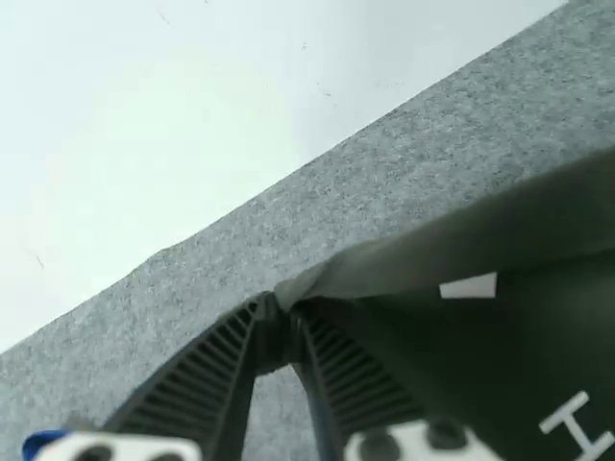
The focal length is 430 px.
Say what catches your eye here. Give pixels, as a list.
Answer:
- small white sewn-in label (470,286)

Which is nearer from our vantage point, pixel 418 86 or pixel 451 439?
pixel 451 439

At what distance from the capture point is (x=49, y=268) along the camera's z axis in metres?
0.31

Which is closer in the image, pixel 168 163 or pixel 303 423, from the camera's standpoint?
pixel 303 423

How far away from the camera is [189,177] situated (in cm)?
29.3

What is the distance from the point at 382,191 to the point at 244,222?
0.10 meters

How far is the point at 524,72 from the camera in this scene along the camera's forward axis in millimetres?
271

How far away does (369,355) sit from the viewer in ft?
0.33

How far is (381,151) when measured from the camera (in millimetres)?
289

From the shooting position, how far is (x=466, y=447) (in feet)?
0.24

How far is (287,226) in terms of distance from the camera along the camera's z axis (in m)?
0.29

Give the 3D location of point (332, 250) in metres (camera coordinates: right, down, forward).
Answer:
(0.016, 0.012, 0.268)

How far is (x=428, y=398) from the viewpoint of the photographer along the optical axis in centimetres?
8.8

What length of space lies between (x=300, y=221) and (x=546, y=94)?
16.7 cm

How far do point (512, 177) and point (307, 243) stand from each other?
12.6 cm

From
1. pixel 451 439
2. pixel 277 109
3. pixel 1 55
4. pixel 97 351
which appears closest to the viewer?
pixel 451 439

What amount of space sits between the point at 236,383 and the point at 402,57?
9.91 inches

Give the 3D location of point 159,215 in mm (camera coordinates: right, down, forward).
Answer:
(-104, -11, 308)
